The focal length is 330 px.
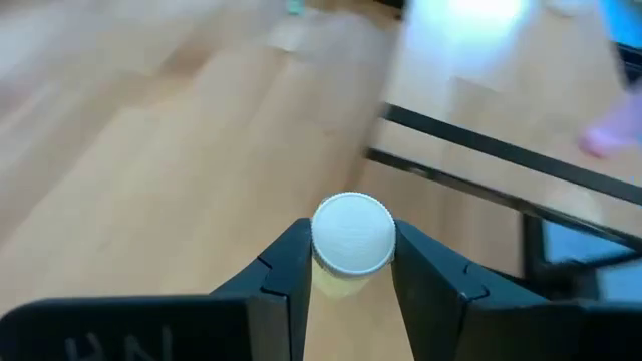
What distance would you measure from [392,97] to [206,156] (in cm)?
21.6

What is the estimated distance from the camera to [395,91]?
23.7 centimetres

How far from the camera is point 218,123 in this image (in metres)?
0.377

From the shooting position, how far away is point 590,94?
26.8 cm

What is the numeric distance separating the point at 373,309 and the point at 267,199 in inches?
5.90

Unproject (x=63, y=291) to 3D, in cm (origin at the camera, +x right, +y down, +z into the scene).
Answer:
(-21.6, 8.9, 26.7)

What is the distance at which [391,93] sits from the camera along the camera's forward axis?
0.771ft

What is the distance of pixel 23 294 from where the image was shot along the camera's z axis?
0.262 m

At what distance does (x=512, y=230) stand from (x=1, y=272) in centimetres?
49.0

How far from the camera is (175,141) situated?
35.6cm

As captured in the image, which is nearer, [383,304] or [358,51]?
[383,304]

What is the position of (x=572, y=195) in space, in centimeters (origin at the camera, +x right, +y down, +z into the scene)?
(16.3, 0.7, 21.1)

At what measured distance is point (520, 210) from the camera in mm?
207

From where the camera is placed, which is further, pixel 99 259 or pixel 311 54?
pixel 311 54

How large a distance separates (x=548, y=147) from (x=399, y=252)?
0.655ft

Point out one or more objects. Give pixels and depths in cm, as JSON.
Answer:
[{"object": "white-capped pale-yellow bottle", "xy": [352, 236], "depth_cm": 9.8}]

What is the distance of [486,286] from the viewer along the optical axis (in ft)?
0.212

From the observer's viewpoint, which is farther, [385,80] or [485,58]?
[385,80]
